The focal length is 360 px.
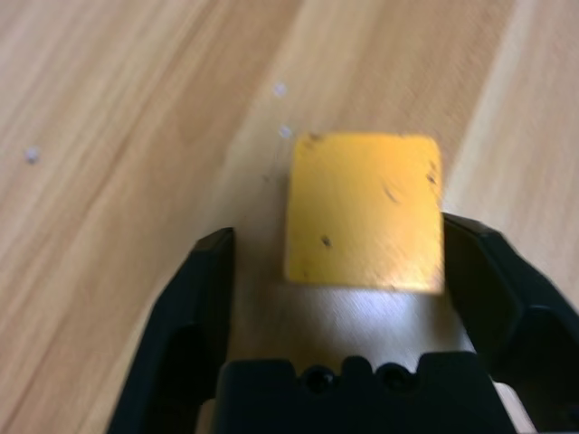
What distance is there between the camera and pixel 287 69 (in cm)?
16.2

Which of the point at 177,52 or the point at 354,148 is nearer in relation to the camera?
the point at 354,148

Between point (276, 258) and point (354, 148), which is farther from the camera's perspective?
point (276, 258)

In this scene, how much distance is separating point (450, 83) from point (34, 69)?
0.19 m

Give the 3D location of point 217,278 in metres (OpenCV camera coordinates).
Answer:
(-0.020, 0.016, 0.098)

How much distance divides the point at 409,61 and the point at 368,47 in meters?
0.02

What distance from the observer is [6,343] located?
14.2 cm

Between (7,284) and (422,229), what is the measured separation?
162 millimetres

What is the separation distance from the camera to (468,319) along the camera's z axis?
0.322 feet

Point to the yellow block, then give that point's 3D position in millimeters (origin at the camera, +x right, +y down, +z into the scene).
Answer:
(365,213), at (21, -1, 101)

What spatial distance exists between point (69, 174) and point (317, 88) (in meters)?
0.12

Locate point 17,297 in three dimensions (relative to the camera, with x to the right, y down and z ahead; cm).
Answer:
(-11.1, 3.2, 14.5)

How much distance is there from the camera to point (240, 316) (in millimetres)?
138

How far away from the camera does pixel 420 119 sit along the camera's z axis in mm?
152

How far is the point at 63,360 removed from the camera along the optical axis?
0.14 m

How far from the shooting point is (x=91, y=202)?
153 mm

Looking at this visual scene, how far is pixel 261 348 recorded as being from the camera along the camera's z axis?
0.442 ft

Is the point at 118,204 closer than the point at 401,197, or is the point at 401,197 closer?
the point at 401,197
